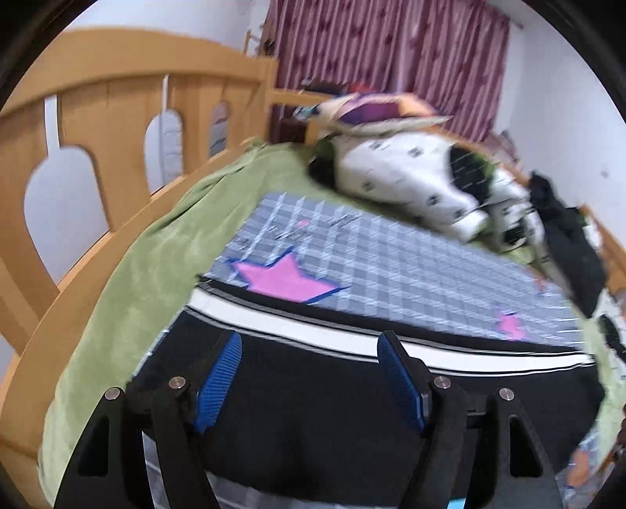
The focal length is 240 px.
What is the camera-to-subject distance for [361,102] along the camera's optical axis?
0.51m

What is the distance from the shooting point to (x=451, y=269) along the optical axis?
454 millimetres

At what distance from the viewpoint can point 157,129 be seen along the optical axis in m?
0.94

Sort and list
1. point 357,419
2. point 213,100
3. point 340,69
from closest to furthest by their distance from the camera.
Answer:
1. point 357,419
2. point 213,100
3. point 340,69

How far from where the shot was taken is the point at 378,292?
0.37 metres

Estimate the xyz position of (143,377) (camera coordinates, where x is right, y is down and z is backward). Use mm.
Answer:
(-177, 112, -195)

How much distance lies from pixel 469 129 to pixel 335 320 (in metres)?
2.56

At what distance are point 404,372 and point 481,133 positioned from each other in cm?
275.6

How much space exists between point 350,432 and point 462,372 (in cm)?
16.5

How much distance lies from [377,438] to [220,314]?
0.750 feet

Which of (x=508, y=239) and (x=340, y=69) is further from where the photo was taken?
(x=340, y=69)

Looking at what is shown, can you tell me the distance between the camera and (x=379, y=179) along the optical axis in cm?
52.7

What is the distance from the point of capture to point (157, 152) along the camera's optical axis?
3.354ft

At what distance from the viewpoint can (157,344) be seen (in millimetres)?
232

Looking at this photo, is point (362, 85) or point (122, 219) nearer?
point (122, 219)

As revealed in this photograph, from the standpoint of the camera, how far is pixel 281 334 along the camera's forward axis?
0.28 metres

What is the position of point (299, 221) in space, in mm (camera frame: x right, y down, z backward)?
(-18, -104, -483)

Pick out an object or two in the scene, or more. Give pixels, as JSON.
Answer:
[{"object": "wooden-railed bed", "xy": [117, 118]}]
